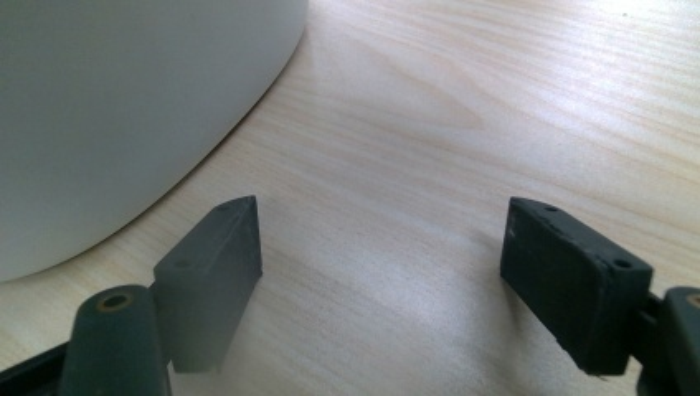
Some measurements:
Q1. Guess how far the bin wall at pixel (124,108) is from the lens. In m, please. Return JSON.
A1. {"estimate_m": 0.119}

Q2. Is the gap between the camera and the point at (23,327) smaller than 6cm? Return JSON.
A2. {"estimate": false}

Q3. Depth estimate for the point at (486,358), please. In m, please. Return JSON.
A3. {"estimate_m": 0.111}

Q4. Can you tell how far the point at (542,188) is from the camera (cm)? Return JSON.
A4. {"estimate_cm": 13.7}

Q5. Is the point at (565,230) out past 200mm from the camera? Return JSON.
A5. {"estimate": false}

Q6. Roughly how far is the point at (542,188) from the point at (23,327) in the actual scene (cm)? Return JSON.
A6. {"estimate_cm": 19.5}

